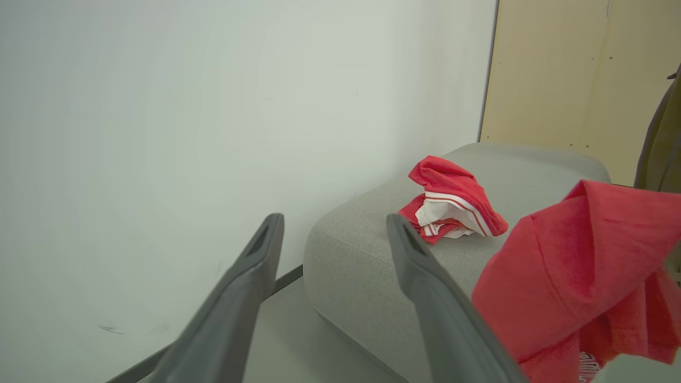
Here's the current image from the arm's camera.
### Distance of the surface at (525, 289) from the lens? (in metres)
0.212

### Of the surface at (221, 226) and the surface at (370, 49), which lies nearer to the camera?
surface at (221, 226)

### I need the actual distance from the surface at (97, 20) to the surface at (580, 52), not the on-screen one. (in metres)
1.932

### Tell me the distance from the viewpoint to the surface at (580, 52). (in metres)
1.296

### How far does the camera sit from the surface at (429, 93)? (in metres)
1.280

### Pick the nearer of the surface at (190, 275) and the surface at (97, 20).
surface at (97, 20)

